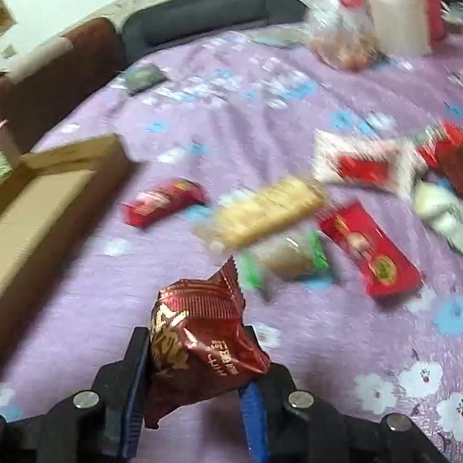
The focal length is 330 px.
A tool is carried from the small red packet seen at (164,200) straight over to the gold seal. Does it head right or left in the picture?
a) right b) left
a
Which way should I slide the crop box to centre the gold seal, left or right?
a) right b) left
a
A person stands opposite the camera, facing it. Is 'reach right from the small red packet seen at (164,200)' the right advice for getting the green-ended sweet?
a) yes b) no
b
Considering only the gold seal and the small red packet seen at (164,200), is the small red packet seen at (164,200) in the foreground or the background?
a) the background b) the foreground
a
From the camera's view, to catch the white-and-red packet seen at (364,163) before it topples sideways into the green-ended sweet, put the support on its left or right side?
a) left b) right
a
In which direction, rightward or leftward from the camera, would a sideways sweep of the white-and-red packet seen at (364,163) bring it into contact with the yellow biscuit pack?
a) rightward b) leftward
b
